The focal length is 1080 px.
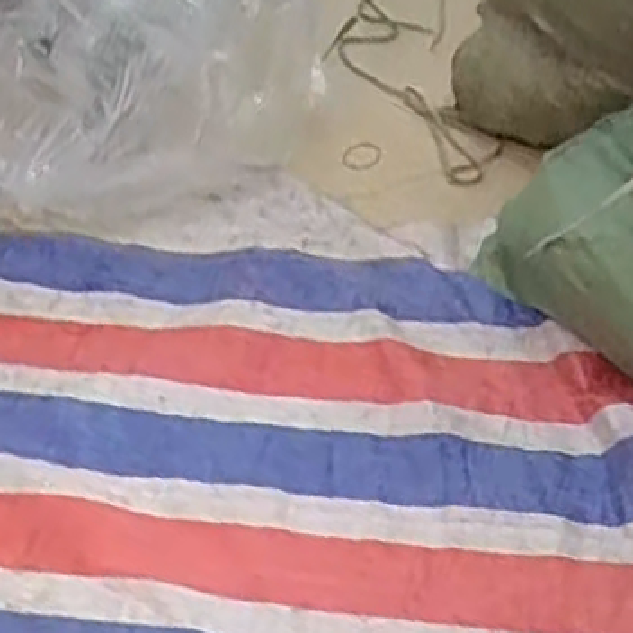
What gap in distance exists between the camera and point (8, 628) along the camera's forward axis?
0.89 metres

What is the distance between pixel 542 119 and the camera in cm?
128.3

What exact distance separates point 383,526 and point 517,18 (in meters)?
0.61

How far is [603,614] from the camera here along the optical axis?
0.88 m

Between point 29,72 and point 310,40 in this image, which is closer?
point 29,72

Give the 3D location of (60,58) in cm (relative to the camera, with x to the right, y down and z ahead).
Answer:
(-26.5, -26.7, 114.5)

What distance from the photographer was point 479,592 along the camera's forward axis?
902 millimetres

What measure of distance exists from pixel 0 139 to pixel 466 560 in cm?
65.7

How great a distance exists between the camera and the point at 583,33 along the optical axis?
113.8 centimetres

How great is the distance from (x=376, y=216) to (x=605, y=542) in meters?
0.51

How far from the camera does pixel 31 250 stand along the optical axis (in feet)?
3.89

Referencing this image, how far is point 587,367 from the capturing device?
1.04 meters

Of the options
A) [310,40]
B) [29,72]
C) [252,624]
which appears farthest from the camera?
[310,40]

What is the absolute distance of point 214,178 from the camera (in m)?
1.23

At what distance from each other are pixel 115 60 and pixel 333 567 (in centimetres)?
56.6

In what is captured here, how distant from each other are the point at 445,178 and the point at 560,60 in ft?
0.64

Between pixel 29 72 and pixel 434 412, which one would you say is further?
pixel 29 72

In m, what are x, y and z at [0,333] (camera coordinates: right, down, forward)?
(-0.320, 0.018, 1.118)

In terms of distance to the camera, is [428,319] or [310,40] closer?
[428,319]

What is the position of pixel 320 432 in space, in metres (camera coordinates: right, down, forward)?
(0.005, 0.111, 1.035)

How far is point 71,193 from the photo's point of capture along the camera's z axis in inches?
45.85

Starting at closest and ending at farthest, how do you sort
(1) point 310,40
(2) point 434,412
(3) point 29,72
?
(2) point 434,412
(3) point 29,72
(1) point 310,40

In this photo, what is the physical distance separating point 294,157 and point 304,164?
15mm
